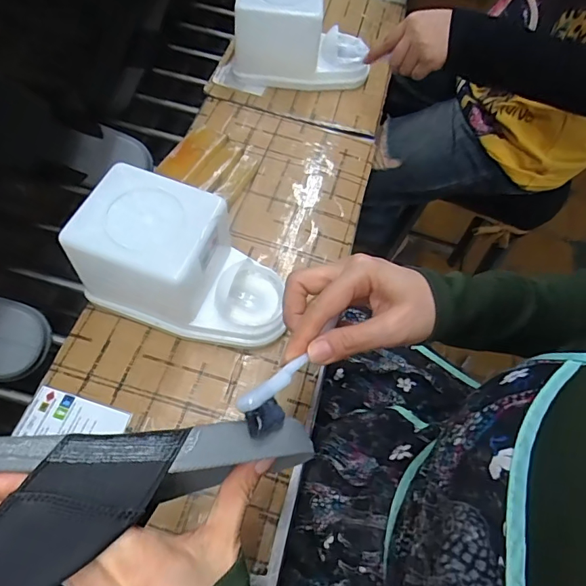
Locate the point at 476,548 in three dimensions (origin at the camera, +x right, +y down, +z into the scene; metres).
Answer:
(0.085, 0.118, 0.211)

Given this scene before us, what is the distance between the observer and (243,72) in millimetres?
639

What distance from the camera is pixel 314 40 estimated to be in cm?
59.2

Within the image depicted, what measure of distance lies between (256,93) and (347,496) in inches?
20.86

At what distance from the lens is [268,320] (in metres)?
0.419

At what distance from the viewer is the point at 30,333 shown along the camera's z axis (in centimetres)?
44.9

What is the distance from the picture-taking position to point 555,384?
233mm

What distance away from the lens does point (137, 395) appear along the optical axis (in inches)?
16.08

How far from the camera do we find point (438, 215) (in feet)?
4.455

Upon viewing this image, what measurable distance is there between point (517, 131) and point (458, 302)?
570 millimetres

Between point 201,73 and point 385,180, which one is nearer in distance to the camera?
point 201,73

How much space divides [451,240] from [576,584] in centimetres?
138.7

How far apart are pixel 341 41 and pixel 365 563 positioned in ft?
2.083

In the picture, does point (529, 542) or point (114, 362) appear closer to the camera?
point (529, 542)

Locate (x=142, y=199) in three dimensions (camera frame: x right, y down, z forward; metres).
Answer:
(-0.129, -0.080, 0.389)

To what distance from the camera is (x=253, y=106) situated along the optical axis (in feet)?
2.029

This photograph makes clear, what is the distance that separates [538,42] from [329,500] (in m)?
0.574

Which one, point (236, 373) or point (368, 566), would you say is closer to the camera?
point (368, 566)

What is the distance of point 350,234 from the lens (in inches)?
20.61

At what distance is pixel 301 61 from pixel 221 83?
120 mm

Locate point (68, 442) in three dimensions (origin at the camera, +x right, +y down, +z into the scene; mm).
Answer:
(-106, 71, 216)

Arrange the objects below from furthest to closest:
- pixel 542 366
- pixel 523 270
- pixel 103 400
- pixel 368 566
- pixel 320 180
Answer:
pixel 523 270 → pixel 320 180 → pixel 103 400 → pixel 368 566 → pixel 542 366

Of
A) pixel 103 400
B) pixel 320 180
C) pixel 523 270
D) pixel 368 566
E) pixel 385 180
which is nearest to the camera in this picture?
pixel 368 566
